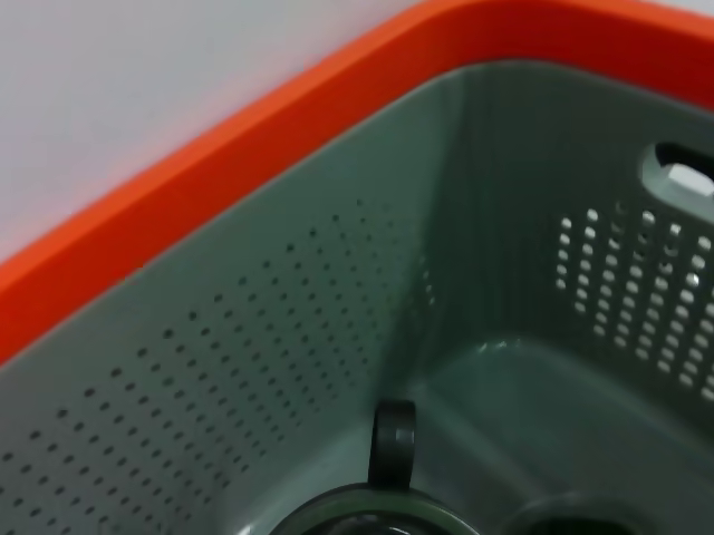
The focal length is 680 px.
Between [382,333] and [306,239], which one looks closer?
[306,239]

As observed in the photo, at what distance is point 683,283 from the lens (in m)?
0.25

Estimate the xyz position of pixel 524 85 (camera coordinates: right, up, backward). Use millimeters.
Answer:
(59, 63, -232)

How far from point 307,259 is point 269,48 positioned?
0.252 feet

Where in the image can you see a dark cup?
[394,440]

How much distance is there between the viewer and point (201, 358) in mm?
243

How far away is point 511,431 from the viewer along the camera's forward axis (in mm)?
319

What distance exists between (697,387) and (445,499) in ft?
0.38

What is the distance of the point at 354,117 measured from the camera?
0.735 feet

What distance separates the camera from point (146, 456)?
0.833 ft

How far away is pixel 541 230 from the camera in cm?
27.9

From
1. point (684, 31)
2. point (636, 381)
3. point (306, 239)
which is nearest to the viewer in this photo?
point (684, 31)

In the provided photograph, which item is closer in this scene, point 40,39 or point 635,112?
point 40,39

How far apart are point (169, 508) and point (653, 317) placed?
0.689 feet

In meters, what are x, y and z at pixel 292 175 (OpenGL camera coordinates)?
(-0.019, 0.032, -0.222)

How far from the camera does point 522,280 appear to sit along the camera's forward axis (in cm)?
31.1

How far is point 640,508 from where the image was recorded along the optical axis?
0.29 m

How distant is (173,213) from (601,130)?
0.14m
